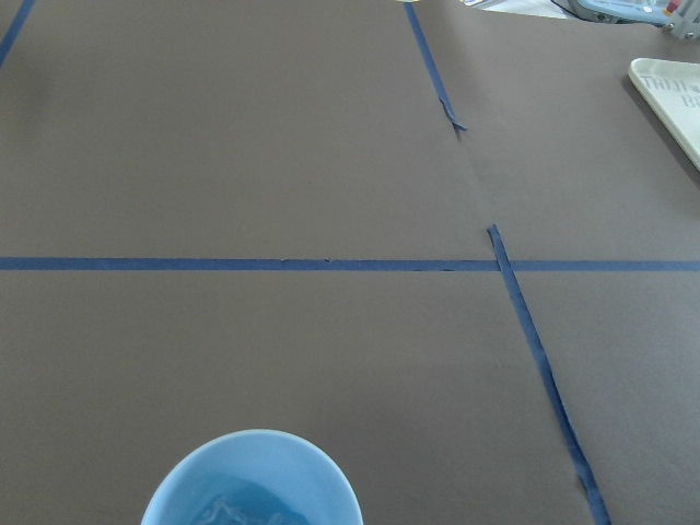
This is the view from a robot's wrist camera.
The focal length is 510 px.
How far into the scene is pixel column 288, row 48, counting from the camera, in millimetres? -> 514 mm
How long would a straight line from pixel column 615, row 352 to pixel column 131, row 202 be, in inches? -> 13.9 in
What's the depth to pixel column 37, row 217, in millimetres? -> 341 mm
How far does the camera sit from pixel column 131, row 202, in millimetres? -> 361 mm
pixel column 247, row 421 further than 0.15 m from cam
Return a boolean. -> true
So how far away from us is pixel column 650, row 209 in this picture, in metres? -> 0.448 m
